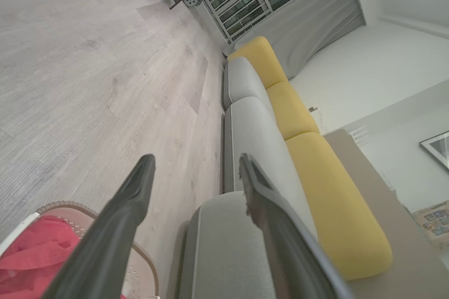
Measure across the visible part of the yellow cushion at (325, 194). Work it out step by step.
True size: about 118.0 cm
Opposite edges: (292, 137), (373, 275)
Apparent size = sqrt((373 - 292)^2 + (275 - 137)^2) = 160 px
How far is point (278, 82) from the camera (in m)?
3.021
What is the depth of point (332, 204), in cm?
138.1
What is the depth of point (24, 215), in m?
0.432
